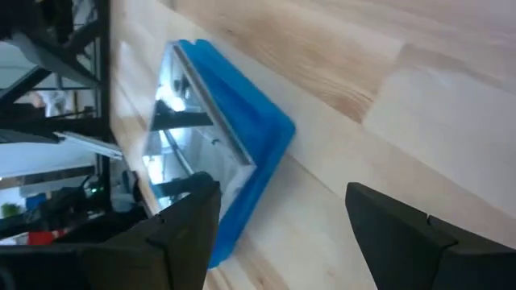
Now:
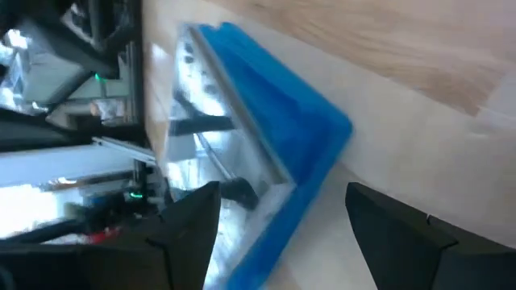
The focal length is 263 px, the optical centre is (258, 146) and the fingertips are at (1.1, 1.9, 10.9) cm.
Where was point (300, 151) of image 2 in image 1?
[260, 144]
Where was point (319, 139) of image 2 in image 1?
[273, 136]
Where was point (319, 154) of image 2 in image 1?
[273, 147]
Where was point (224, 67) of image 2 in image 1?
[200, 76]
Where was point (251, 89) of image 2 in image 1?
[221, 96]
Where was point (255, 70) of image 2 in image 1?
[227, 83]
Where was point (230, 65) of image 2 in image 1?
[204, 76]
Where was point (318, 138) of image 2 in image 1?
[272, 136]
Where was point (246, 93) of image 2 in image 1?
[217, 99]
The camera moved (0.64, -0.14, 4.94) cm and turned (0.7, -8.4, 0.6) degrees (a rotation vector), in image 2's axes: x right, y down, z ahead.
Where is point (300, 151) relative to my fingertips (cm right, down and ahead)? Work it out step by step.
Match in image 1: (260, 144)
Lens distortion: small
Corrected for the turn = (260, 144) rotated by (-0.7, 8.4, -0.6) degrees = (299, 147)
Parallax in y = 147 - 151 = -4 px, too small to triangulate
Depth by eye ≈ 11.5 cm
Right of the camera = (x - centre x) * depth / focal length = (300 - 258) * 11.5 / 263 = 1.8 cm
Down from the camera = (y - centre y) * depth / focal length = (151 - 146) * 11.5 / 263 = 0.2 cm
Offset = (right, down, depth) - fingertips = (1.8, 0.2, 11.5) - (1.1, 1.9, 10.9) = (0.7, -1.7, 0.6) cm
Is that point where the fingertips would close? maybe
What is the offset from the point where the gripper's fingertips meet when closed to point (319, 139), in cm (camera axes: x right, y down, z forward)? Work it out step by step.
Match in image 1: (273, 136)
Lens distortion: small
Corrected for the turn = (273, 136) rotated by (-0.7, 8.4, -0.6) degrees = (312, 139)
Parallax in x = 312 - 319 = -7 px, too small to triangulate
Depth by eye ≈ 11.6 cm
Right of the camera = (x - centre x) * depth / focal length = (319 - 258) * 11.6 / 263 = 2.7 cm
Down from the camera = (y - centre y) * depth / focal length = (139 - 146) * 11.6 / 263 = -0.3 cm
Offset = (right, down, depth) - fingertips = (2.7, -0.3, 11.6) - (1.1, 1.9, 10.9) = (1.6, -2.2, 0.7) cm
Is that point where the fingertips would close? maybe
